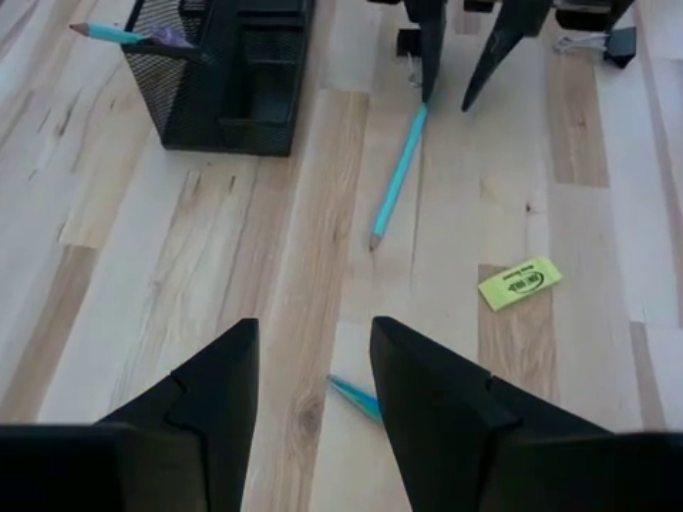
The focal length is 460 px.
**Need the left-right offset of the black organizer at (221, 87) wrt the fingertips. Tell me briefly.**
For the black organizer at (221, 87): 0.051 meters left.

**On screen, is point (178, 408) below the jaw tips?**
Yes.

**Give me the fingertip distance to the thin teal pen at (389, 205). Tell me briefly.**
roughly 0.242 meters

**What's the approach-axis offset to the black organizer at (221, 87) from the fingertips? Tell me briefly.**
0.258 meters from the fingertips.

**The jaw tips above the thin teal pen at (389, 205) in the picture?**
No.

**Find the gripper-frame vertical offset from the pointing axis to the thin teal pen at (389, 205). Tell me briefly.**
It's 0.021 meters down in the gripper's frame.

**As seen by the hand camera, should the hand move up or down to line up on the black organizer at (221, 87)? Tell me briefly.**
Direction: up.

